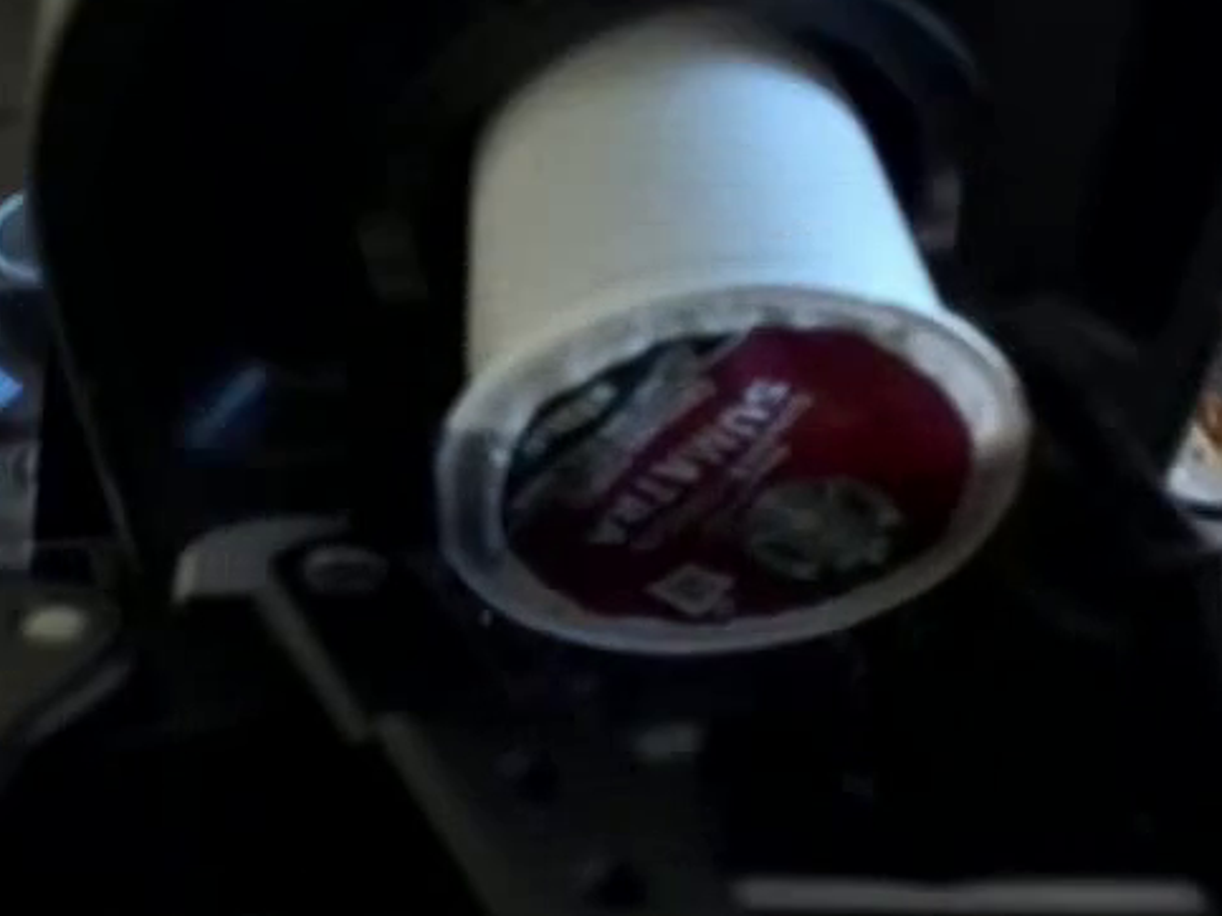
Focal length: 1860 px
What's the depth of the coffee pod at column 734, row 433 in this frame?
The depth is 14.2 cm.
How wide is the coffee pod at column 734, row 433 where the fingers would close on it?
Looks like 4.1 cm.
